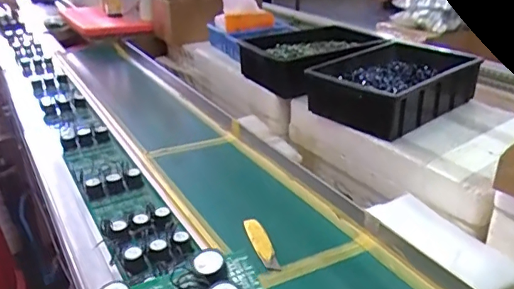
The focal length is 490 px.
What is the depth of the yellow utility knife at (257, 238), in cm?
63.7
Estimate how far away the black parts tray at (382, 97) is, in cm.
91.0
